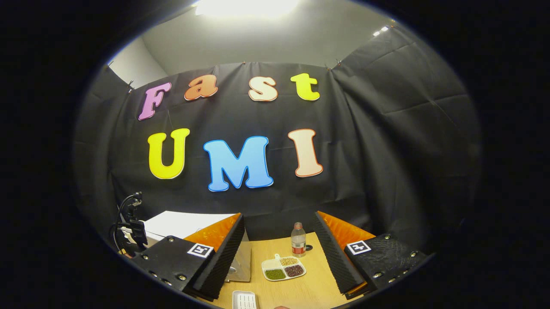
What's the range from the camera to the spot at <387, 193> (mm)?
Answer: 519
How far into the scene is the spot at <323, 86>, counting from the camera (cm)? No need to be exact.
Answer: 86
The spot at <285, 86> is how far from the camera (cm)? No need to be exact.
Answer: 81
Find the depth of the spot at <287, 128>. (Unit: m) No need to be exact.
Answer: 0.77
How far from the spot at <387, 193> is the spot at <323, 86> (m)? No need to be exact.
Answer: 0.92
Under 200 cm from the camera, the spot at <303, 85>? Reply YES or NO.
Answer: YES
